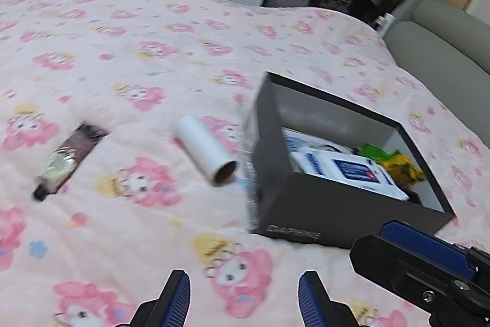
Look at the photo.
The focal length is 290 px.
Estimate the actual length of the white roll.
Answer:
about 10.5 cm
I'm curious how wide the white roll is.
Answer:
about 4.1 cm
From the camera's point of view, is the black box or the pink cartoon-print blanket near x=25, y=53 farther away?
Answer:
the pink cartoon-print blanket
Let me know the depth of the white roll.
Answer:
about 35.5 cm
